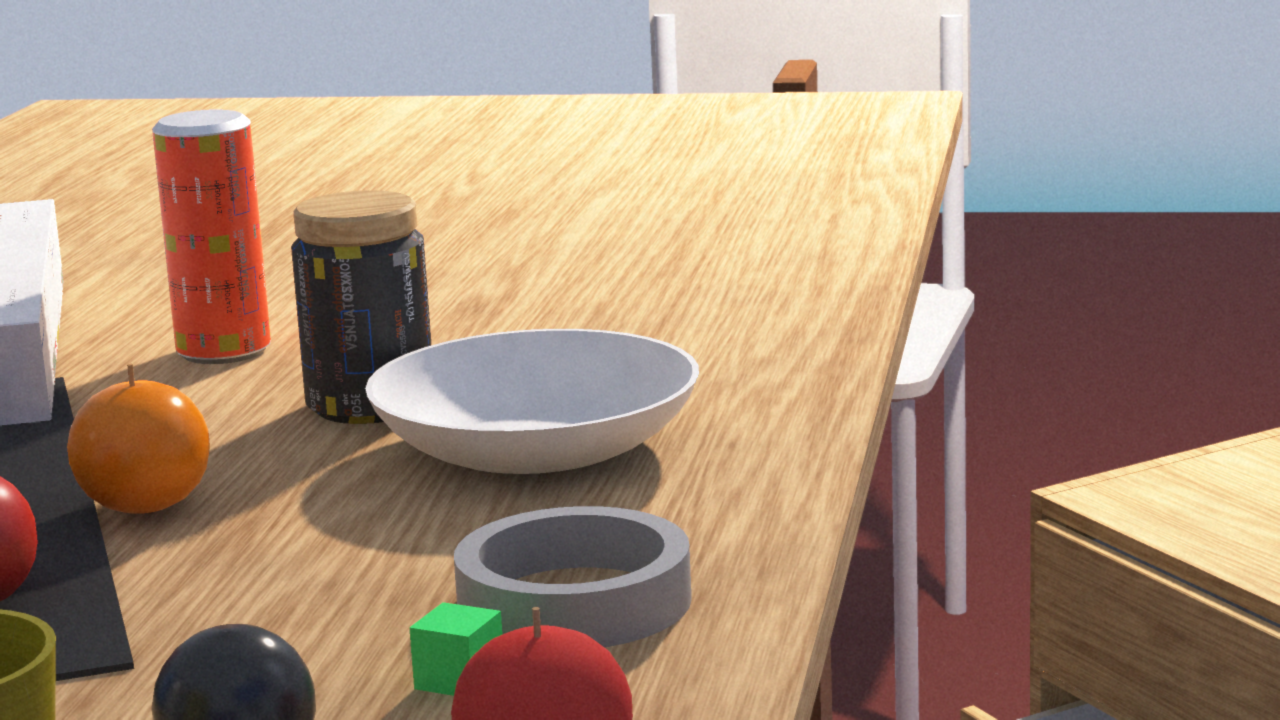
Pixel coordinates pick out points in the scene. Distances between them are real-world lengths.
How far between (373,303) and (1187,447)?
288.8cm

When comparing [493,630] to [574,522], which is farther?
[574,522]

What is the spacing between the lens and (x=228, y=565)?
104.9 centimetres

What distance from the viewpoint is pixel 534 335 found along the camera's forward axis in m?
1.241

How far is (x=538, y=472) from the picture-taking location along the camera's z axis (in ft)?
3.705

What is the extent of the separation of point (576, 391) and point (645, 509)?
147 mm

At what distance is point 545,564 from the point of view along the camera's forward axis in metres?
1.026

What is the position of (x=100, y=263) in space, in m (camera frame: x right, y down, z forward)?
(-0.349, -0.062, 1.565)

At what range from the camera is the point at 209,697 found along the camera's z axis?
0.818 m

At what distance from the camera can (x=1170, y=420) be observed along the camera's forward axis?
4031mm

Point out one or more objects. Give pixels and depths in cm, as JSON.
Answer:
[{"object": "jar", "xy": [356, 295], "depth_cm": 120.0}]

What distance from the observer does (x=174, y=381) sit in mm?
1311

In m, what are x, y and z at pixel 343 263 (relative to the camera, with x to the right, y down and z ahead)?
(-0.147, -0.048, 1.196)

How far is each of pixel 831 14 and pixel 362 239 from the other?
1.996 m

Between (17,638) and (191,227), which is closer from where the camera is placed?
(17,638)

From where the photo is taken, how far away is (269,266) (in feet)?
5.047

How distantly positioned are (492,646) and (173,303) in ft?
1.874

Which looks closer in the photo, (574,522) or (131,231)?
(574,522)
